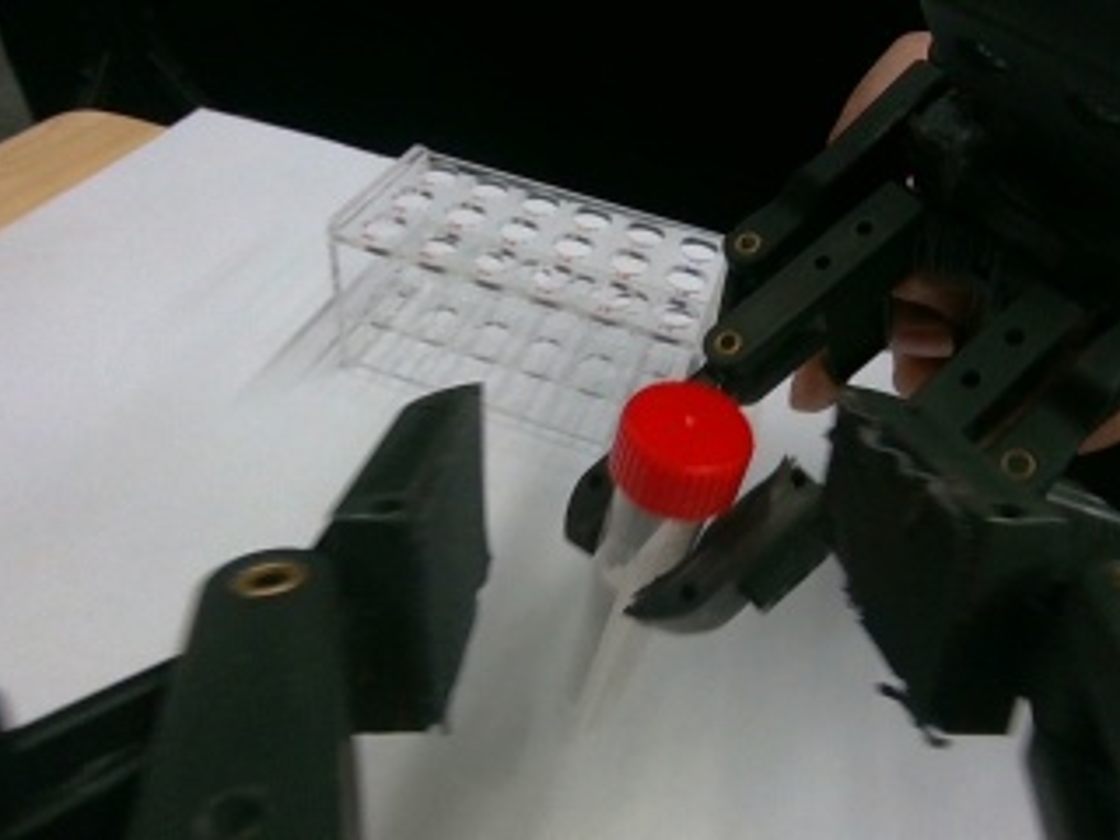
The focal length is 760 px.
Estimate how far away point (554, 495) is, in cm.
30.7
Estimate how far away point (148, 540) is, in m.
0.269
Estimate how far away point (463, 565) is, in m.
0.092
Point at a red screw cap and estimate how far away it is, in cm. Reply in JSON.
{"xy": [684, 442], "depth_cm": 11.6}
